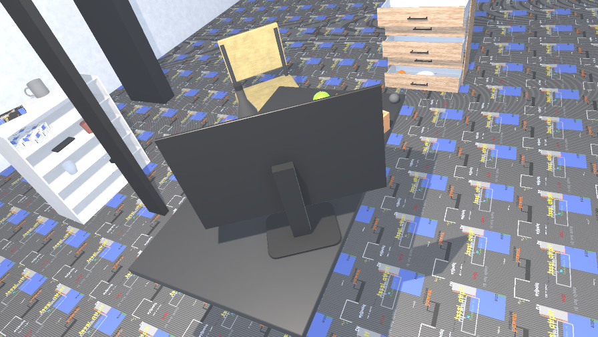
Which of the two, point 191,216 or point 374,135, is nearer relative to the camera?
point 374,135

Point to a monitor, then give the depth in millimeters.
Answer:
(283, 167), 932 millimeters

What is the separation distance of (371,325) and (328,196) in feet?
3.254

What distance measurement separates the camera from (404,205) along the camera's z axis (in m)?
2.224

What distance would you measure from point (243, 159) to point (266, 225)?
0.316 m

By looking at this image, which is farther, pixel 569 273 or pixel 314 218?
pixel 569 273

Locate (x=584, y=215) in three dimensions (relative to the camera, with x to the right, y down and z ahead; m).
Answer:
(1.504, 0.247, 1.943)

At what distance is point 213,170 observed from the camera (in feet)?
3.054

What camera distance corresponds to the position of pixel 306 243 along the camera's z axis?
1.082 metres

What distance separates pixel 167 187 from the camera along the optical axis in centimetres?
278.7

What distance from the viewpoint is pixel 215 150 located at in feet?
2.924

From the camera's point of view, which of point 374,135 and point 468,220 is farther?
point 468,220

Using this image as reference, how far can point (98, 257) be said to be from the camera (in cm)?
240.5

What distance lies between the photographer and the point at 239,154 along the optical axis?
90.9cm

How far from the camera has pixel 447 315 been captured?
5.601 ft

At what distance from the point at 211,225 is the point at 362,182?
0.448 meters

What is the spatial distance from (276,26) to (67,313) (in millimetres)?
2186

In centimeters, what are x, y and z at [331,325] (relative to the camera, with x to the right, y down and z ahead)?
(15.6, 75.7, 177.8)
